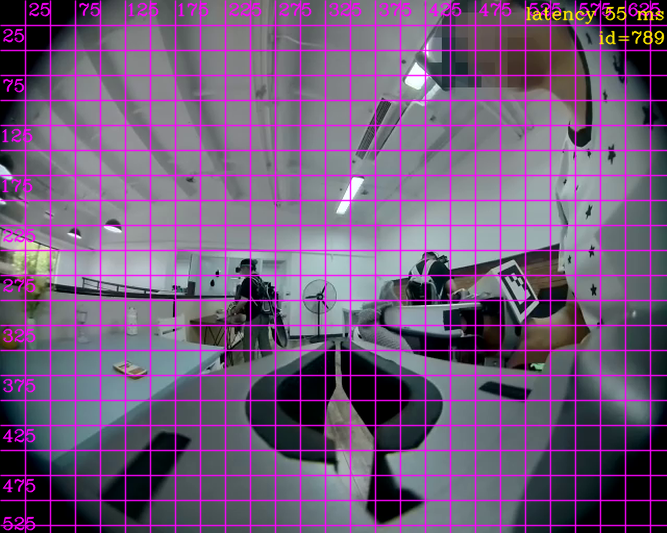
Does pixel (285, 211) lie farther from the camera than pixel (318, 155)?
yes

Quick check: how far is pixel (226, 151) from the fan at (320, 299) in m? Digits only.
3.61

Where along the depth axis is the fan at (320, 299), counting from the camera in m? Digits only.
3.46

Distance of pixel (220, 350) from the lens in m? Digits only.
0.75

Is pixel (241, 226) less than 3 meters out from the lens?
no

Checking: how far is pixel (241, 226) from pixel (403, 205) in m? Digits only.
4.02

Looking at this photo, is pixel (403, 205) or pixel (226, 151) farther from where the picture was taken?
pixel (403, 205)

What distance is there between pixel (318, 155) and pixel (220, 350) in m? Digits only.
3.04

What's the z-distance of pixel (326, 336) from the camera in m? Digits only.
3.52

